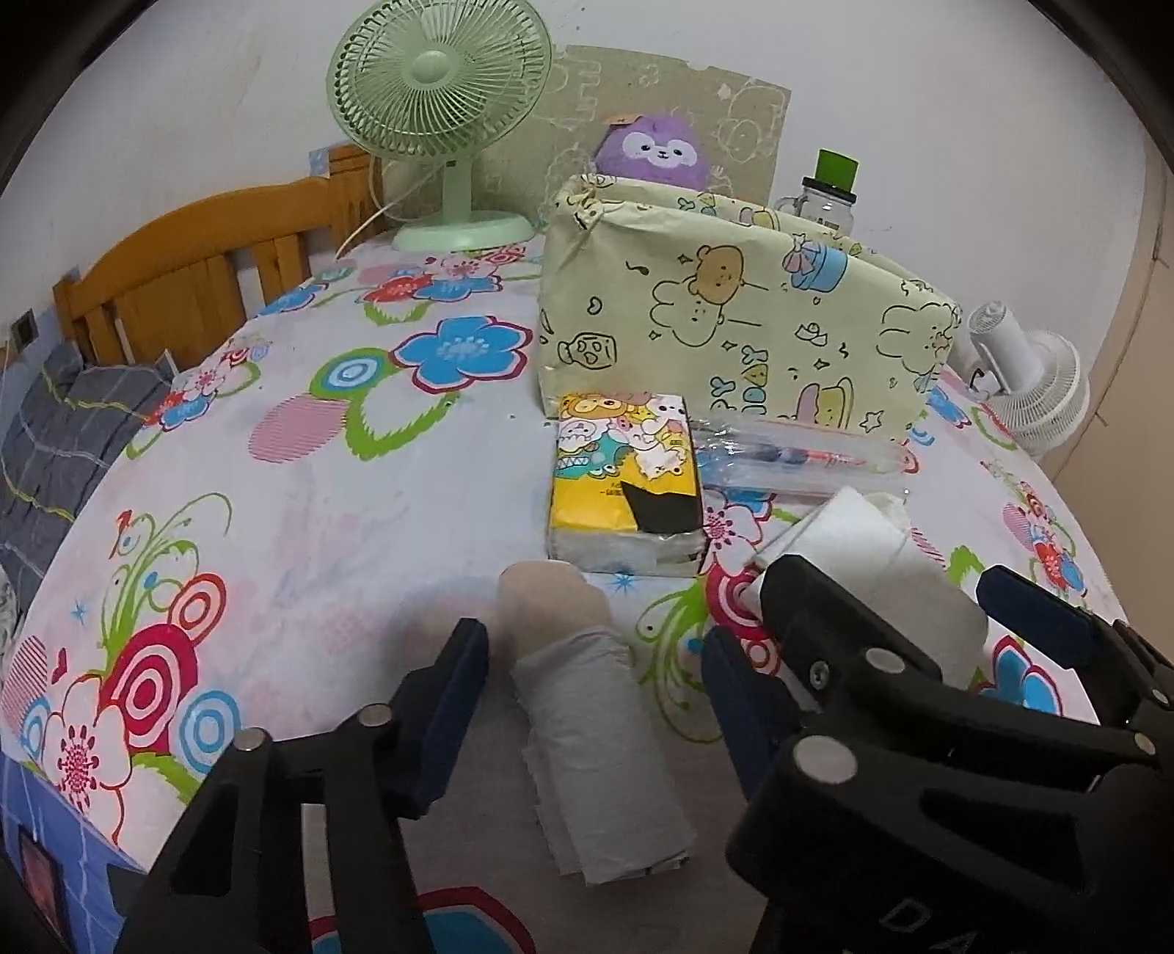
> Planning a pinch grasp: is the tissue pack narrower than the 3.1 centimetres finger gap? (Y/N)
N
> Can you tell me which is farther away, the tissue pack or the purple plush?
purple plush
> Could you estimate how far the pale yellow fabric basket is from the camera, in centimeters? Leave out the unit.
15.5
